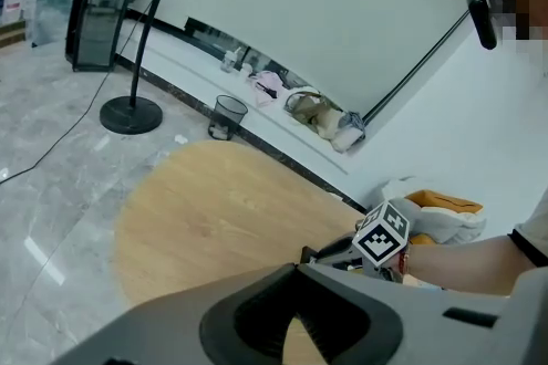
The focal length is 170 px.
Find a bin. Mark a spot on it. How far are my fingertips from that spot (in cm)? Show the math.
Where the fingertips would meet: at (302, 261), depth ~ 11.0 cm
Bin: at (226, 117), depth ~ 105.6 cm
Forward = object depth - fingertip depth = 105.6 - 11.0 = 94.6 cm
Right of the fingertips ~ -44.8 cm
Down from the fingertips ~ -51.1 cm
Distance = sqrt(forward**2 + right**2 + down**2) = sqrt(94.6**2 + (-44.8)**2 + (-51.1)**2) = 116.5 cm
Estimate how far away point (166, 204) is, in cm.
25.7
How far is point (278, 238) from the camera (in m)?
0.356
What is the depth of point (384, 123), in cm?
111.6
